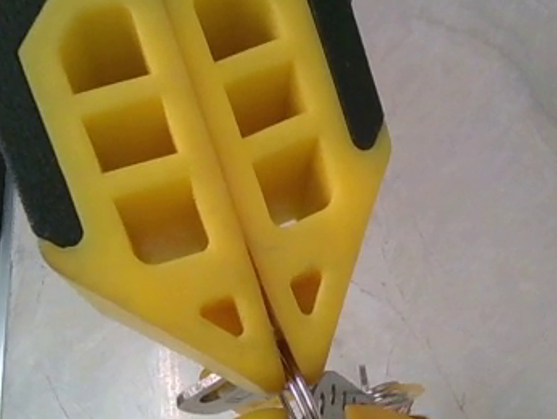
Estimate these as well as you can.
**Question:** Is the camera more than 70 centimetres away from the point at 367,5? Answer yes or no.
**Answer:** No

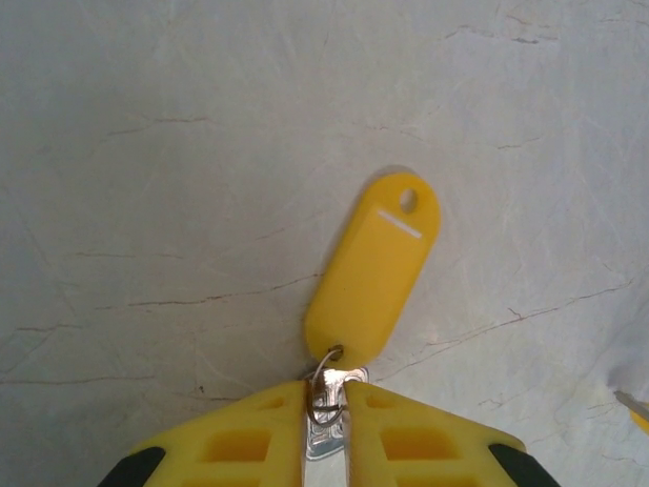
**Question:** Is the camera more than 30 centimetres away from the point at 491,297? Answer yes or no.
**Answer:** No

